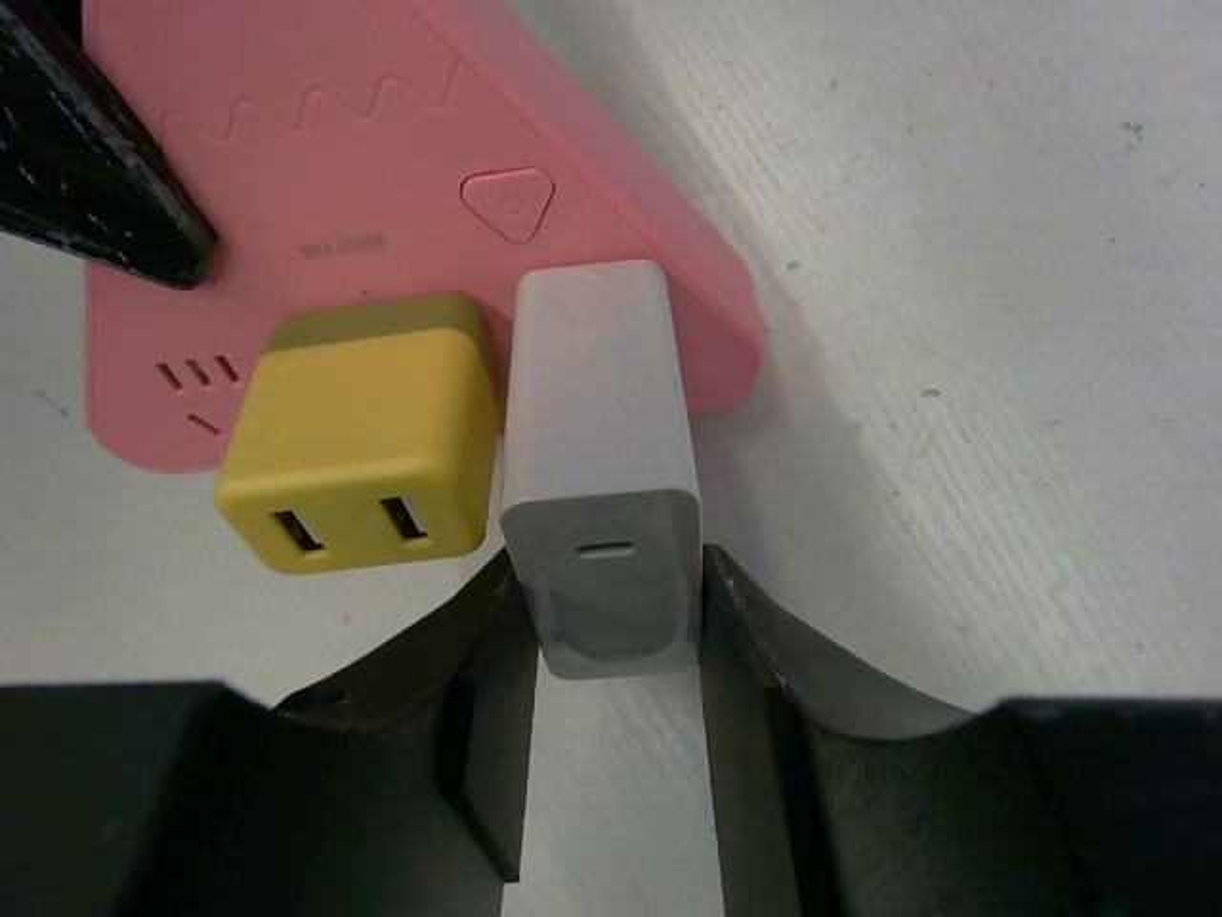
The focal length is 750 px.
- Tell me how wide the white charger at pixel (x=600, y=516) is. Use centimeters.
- 2.8 cm
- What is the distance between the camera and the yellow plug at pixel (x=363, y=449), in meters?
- 0.116 m
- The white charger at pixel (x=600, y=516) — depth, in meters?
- 0.110 m
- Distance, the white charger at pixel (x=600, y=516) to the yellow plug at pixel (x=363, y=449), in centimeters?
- 3.9 cm
